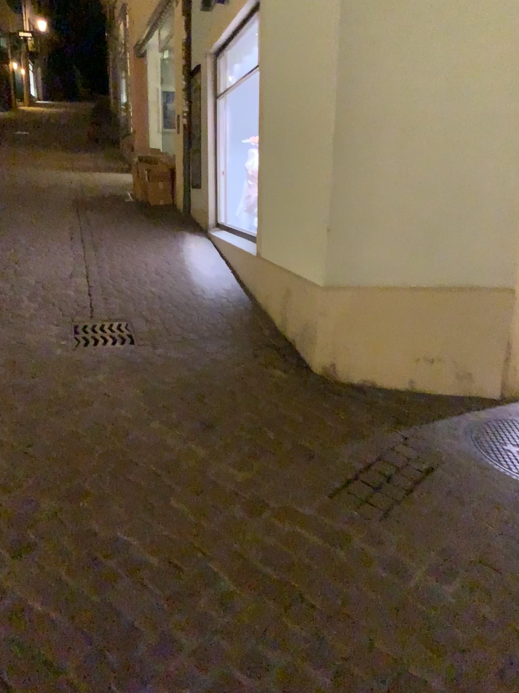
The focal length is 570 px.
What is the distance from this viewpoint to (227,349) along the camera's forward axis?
11.4 feet

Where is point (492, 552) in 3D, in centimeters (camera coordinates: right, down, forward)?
(80, 73, 196)

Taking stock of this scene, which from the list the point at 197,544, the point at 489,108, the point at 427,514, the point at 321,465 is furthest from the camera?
the point at 489,108

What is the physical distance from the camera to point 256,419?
2.70 m

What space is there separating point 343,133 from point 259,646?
7.80 feet

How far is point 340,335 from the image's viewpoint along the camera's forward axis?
316cm

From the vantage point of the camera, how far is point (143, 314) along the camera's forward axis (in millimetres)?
4047

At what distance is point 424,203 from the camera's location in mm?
2975

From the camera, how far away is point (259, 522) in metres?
2.01

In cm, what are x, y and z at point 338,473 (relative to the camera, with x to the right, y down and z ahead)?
(32, 55, 234)

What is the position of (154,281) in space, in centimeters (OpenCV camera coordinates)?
(-88, -48, 484)

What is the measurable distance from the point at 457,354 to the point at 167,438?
5.53 ft

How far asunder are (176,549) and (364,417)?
1305mm

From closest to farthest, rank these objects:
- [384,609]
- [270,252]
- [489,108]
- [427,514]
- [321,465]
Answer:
1. [384,609]
2. [427,514]
3. [321,465]
4. [489,108]
5. [270,252]

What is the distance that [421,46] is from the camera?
2797 mm

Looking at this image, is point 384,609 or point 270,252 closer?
point 384,609

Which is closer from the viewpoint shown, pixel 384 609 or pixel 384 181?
pixel 384 609

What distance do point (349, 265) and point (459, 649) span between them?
197cm

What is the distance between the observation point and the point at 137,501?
2051 millimetres

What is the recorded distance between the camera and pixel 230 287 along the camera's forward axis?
475cm

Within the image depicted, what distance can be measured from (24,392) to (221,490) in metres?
1.21

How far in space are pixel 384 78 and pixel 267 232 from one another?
1518 millimetres
